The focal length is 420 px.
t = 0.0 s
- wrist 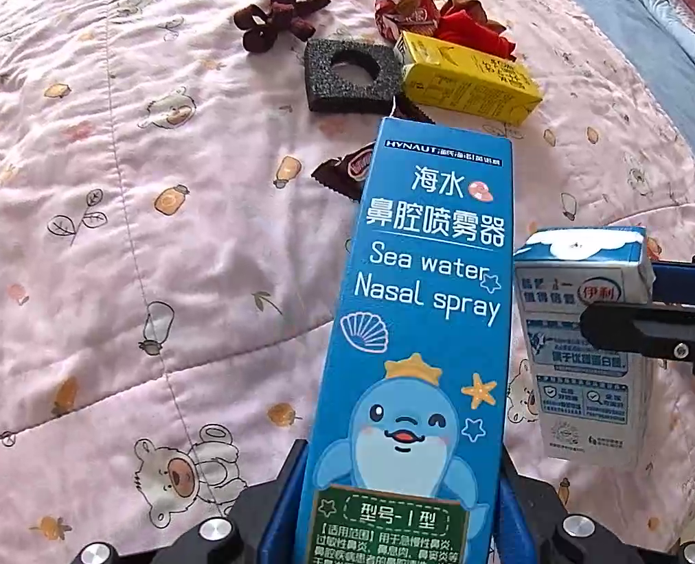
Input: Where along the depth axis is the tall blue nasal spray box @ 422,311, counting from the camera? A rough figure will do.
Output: 11 centimetres
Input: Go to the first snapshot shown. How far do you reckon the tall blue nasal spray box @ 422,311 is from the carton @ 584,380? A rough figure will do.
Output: 10 centimetres
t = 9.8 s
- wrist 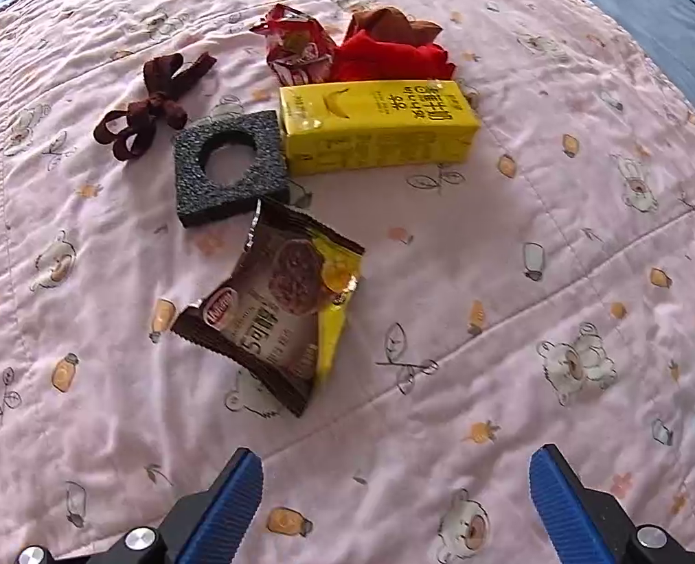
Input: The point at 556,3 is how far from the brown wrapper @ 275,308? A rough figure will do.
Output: 50 centimetres
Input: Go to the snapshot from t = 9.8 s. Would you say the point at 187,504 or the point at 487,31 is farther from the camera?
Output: the point at 487,31
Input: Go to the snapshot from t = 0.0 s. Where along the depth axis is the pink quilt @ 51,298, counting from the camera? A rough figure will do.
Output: 19 centimetres
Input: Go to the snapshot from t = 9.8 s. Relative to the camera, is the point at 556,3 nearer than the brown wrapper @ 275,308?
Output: nope
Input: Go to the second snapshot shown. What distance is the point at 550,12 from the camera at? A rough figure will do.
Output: 38 centimetres
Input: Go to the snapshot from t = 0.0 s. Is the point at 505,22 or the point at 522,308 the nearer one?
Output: the point at 522,308
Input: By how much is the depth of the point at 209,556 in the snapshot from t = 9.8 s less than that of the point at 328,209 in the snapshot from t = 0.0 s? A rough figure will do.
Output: 17 centimetres
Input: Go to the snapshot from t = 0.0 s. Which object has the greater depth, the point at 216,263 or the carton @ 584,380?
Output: the point at 216,263
